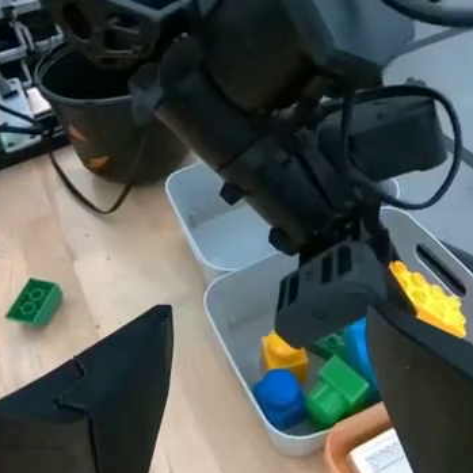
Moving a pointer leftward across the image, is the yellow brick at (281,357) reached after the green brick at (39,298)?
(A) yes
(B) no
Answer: (B) no
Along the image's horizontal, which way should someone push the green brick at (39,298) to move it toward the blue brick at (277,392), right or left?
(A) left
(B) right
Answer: (B) right
